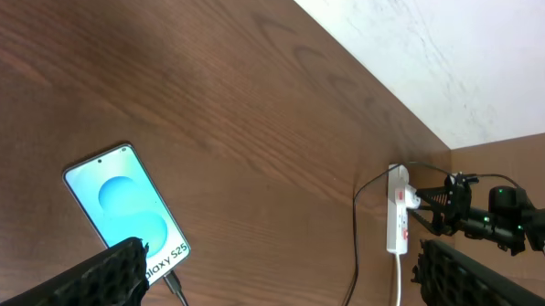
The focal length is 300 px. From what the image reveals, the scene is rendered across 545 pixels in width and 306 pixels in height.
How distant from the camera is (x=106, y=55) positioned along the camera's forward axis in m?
0.329

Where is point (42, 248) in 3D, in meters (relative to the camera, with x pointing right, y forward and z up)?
(-0.206, 0.270, -0.086)

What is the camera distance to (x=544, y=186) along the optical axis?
31.88 inches

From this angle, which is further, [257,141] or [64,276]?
[257,141]

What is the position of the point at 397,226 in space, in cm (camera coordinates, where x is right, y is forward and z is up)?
(27.7, 65.0, -16.4)

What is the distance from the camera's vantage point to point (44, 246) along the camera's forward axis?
27.1 centimetres

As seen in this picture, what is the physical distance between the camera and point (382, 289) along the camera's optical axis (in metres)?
0.621

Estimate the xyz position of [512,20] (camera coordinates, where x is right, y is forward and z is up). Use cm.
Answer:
(44.8, 53.4, 24.8)

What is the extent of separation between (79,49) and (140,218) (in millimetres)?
188

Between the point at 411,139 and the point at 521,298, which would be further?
the point at 411,139

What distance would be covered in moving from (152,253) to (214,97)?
0.697 feet

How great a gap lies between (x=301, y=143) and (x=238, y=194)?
0.159m

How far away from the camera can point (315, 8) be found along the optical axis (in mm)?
578

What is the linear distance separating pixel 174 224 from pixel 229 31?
290mm

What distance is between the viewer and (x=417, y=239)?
2.495ft

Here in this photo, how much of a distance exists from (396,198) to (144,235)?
0.538 m

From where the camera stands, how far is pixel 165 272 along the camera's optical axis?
330 mm

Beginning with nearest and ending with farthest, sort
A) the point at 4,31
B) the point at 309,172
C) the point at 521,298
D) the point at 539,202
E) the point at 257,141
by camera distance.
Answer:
the point at 521,298, the point at 4,31, the point at 257,141, the point at 309,172, the point at 539,202

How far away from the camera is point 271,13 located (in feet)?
1.698

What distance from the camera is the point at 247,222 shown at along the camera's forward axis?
41.9 cm

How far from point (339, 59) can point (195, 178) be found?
1.413 ft

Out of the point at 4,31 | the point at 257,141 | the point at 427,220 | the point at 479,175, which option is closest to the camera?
the point at 4,31

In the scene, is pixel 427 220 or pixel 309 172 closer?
pixel 309 172
